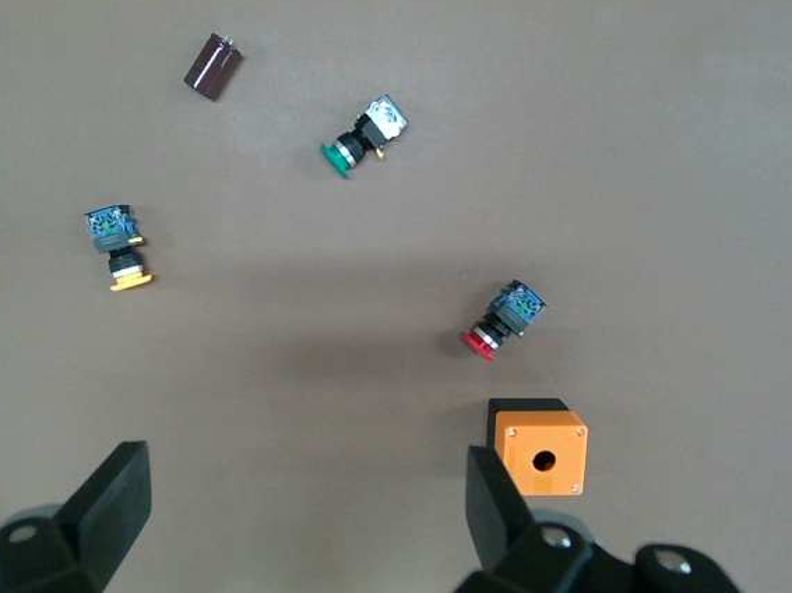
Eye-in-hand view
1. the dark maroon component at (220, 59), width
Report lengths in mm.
31
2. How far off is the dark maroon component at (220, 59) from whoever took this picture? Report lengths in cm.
47.9
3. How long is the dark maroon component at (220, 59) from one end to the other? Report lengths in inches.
2.0
